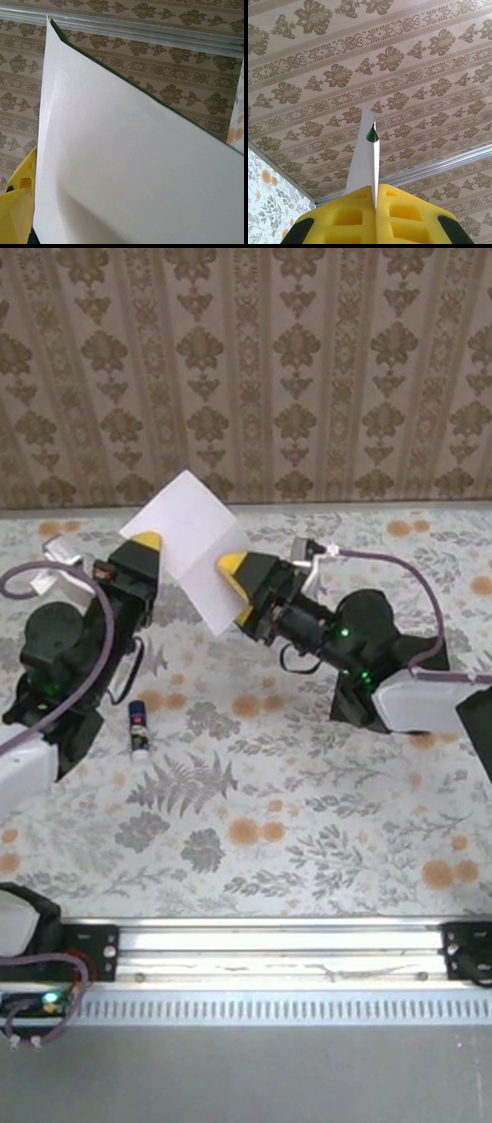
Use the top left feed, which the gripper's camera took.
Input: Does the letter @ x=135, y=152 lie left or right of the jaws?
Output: Right.
